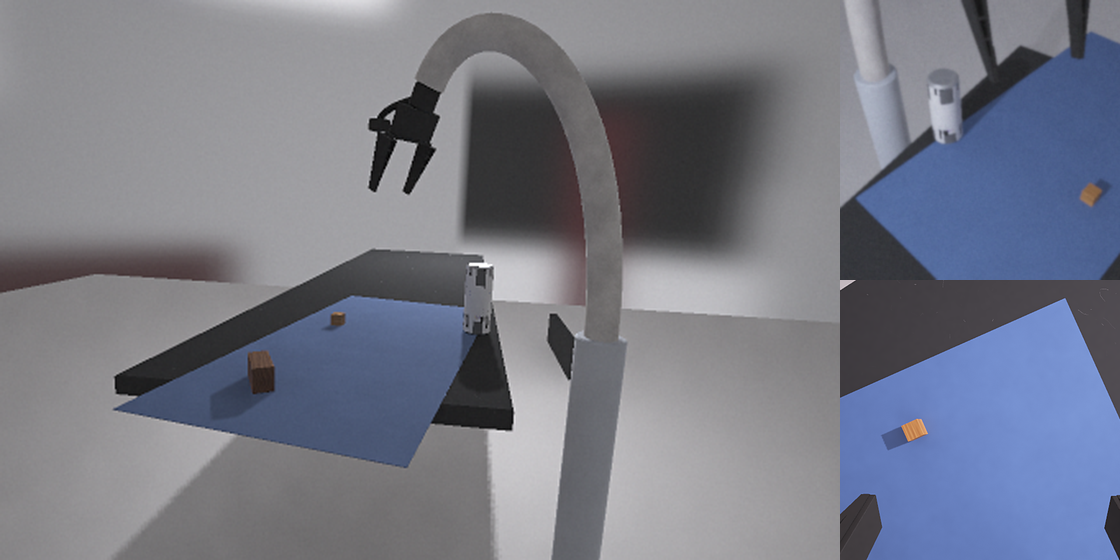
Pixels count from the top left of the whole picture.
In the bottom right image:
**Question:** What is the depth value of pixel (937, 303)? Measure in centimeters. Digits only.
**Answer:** 39.1

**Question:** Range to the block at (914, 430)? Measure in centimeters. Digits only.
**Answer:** 36.7

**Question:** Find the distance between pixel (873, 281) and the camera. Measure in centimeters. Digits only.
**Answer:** 39.8

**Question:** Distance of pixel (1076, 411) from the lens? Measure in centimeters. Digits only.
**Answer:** 37.6

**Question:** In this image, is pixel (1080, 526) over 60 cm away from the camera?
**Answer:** no

